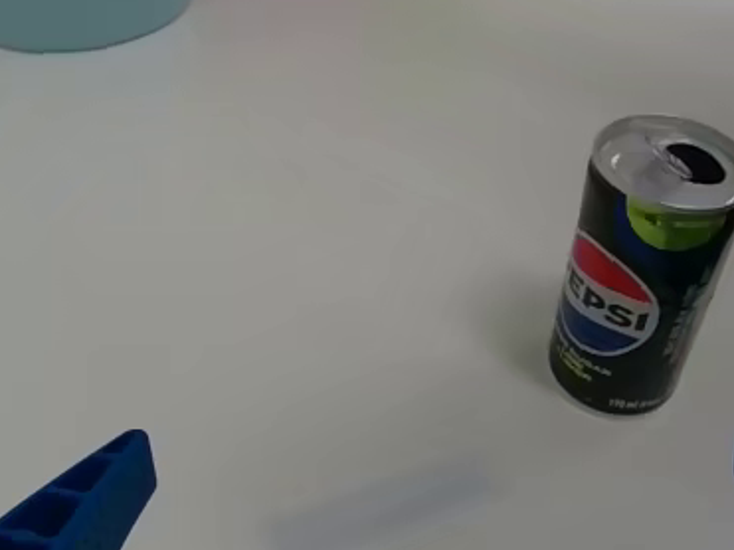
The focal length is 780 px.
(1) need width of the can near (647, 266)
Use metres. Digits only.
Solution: 0.048
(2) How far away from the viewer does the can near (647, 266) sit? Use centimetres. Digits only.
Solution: 24.6
